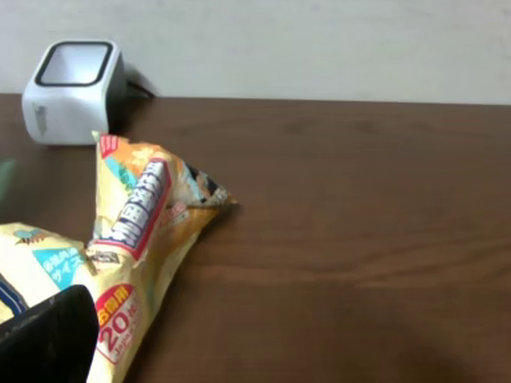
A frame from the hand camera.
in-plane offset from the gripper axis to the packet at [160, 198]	left: 9.8cm; down: 6.6cm
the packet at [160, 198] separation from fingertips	21.1cm
